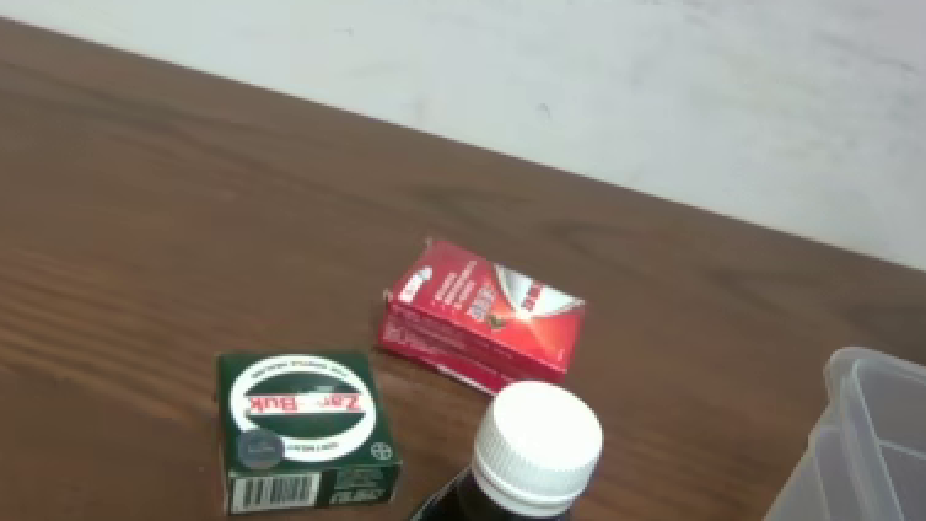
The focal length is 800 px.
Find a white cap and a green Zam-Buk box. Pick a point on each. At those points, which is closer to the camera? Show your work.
White cap: pixel (541, 436), depth ≈ 19.5 cm
Green Zam-Buk box: pixel (305, 433), depth ≈ 29.4 cm
Comparison: 19.5 < 29.4
Answer: white cap
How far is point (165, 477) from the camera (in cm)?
29.6
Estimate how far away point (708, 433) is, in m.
0.390
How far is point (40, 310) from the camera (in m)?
0.354
